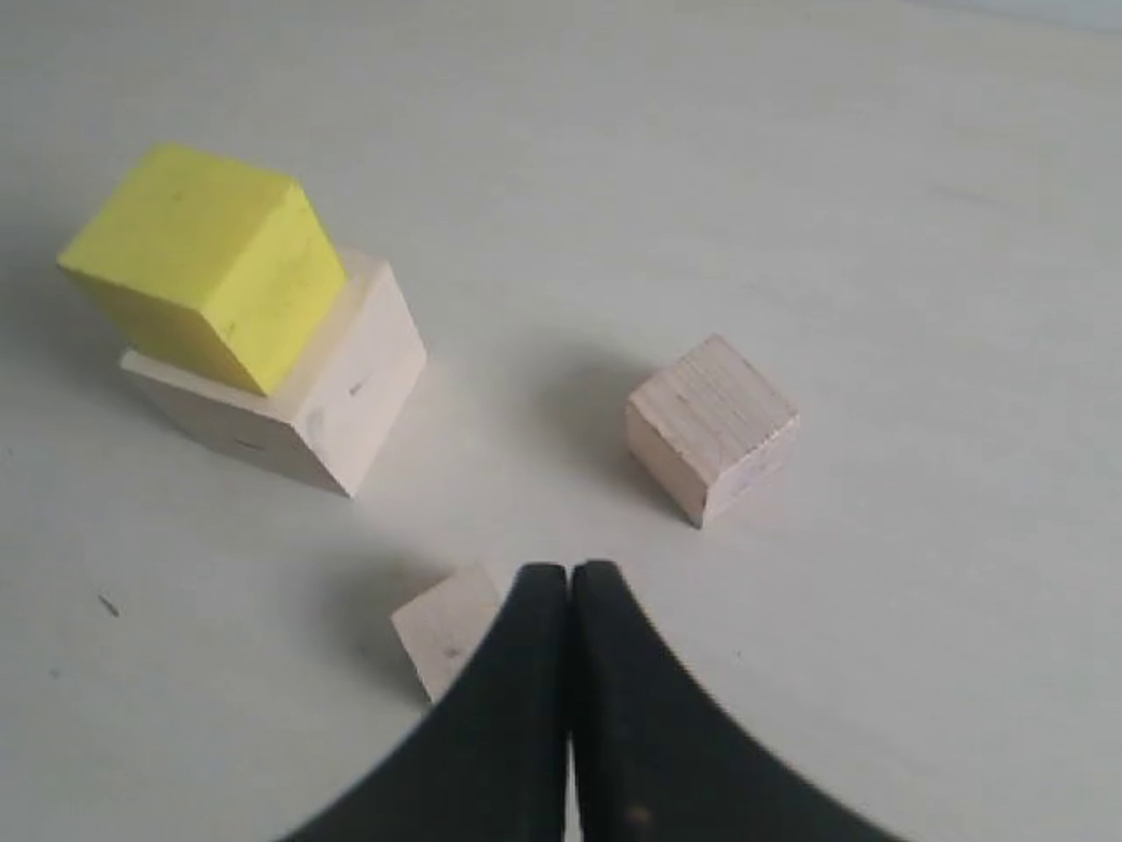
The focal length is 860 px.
Real-world size check: the yellow cube seen at <207, 258> or the small cube seen at <710, 425>, which is smaller?
the small cube

To land on the small cube seen at <710, 425>, should the yellow cube seen at <207, 258> move up or down on screen?
down

The small cube seen at <710, 425> stays where it is. Does the yellow cube seen at <207, 258> need to be moved left or right to reach it?
right

